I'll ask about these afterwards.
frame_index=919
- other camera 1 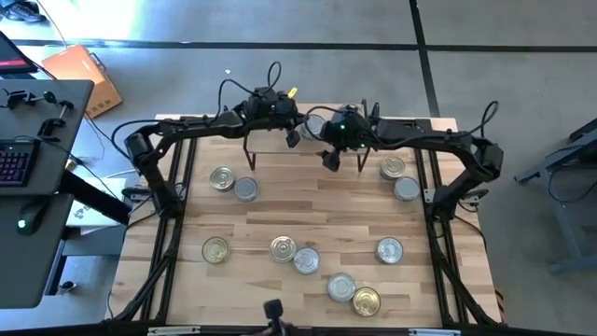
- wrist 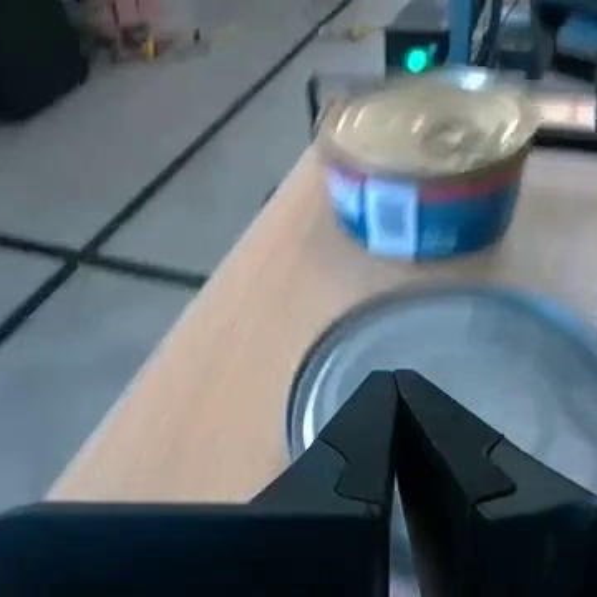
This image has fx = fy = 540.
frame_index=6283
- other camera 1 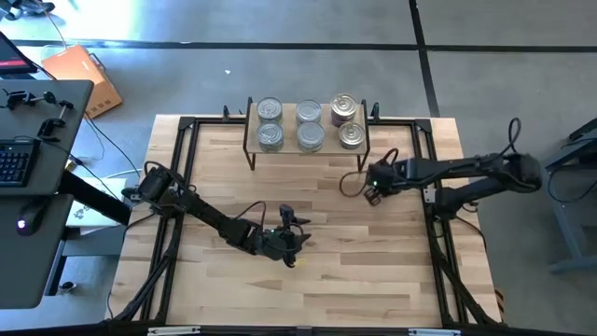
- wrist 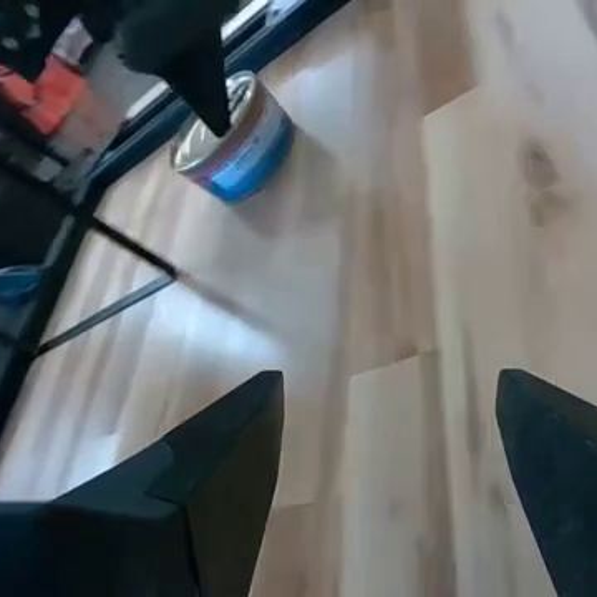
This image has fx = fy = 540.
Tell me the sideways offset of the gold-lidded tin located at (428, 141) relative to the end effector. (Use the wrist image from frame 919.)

I need to move sideways to line up with the gold-lidded tin located at (428, 141), and the move is 0.020 m right.

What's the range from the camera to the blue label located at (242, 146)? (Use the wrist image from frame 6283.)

From the look of it, the blue label located at (242, 146) is 0.354 m from the camera.

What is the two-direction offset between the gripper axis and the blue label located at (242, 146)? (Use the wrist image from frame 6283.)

The planar move that aligns the end effector with the blue label located at (242, 146) is 0.081 m left and 0.032 m up.

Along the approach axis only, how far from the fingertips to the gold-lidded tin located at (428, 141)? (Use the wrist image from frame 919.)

In the gripper's forward direction, the gap from the tips to the gold-lidded tin located at (428, 141) measures 0.115 m.

